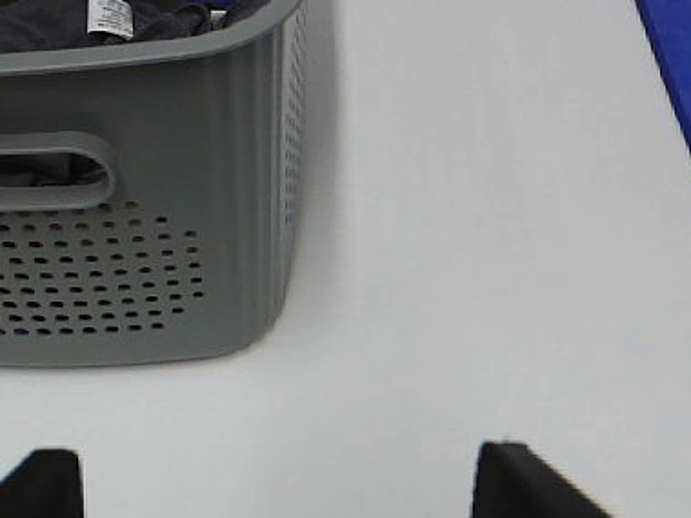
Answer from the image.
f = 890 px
<question>How far off is the grey basket at x=60, y=206 from whoever took this picture?</question>
<answer>approx. 32.5 cm</answer>
<question>What's the range from the camera to point x=297, y=53?</question>
<answer>approx. 39.8 cm</answer>
<question>Work out how far point x=553, y=95 is from the camera's viewpoint.</question>
<answer>approx. 57.7 cm</answer>
<question>Depth of point x=584, y=220 from the viewer?</question>
<answer>approx. 50.7 cm</answer>
<question>What distance is point x=337, y=109 from the camera at?</question>
<answer>approx. 56.2 cm</answer>
<question>From where the camera is, is point x=391, y=508 the more distant one compared to point x=397, y=4?</question>
<answer>no</answer>
<question>20 cm — is point x=79, y=248 closer than that to the camera?</question>
<answer>no</answer>
<question>For the log: distance between the grey basket at x=60, y=206 and point x=337, y=109?</question>
<answer>approx. 26.7 cm</answer>
